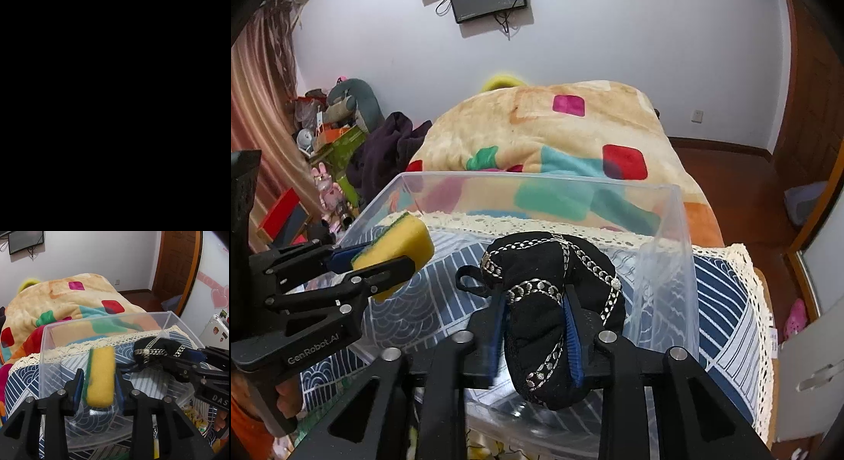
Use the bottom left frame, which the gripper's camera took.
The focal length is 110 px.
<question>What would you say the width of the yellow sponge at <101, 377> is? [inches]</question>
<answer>0.9 inches.</answer>
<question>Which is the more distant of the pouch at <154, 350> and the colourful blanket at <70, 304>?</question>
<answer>The colourful blanket.</answer>
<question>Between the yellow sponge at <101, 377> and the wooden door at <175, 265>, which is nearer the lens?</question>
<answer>The yellow sponge.</answer>
